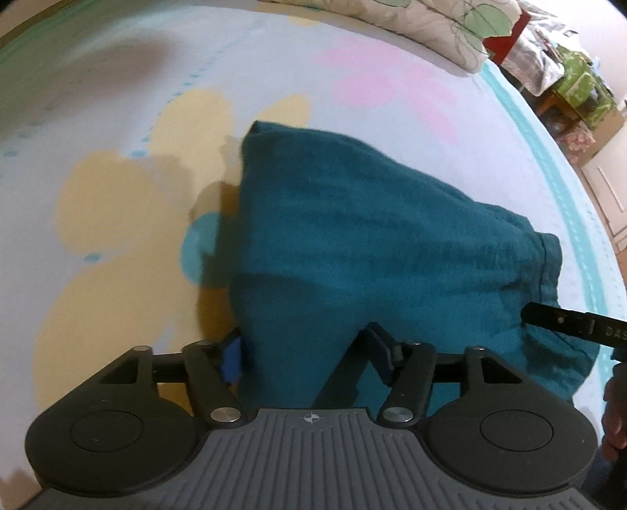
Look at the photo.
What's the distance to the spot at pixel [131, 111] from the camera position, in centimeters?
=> Approx. 22.9 centimeters
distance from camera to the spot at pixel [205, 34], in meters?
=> Approx. 0.335 meters
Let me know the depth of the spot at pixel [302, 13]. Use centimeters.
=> Approx. 44.2 centimeters
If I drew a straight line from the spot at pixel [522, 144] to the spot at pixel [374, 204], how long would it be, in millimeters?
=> Approx. 470 millimeters
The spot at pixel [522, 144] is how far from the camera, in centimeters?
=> Approx. 39.9 centimeters
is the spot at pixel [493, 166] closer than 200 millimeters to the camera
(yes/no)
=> No
